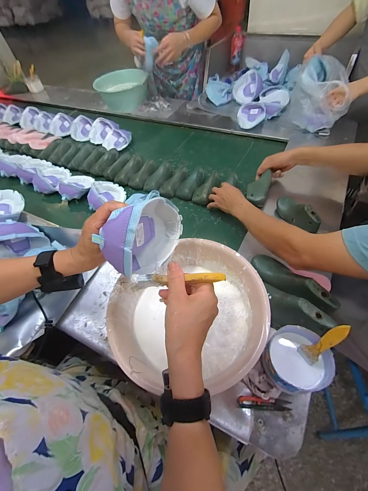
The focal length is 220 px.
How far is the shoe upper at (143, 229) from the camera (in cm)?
37.2
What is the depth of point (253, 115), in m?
1.023
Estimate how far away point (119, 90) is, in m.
1.258
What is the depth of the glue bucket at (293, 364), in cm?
41.4
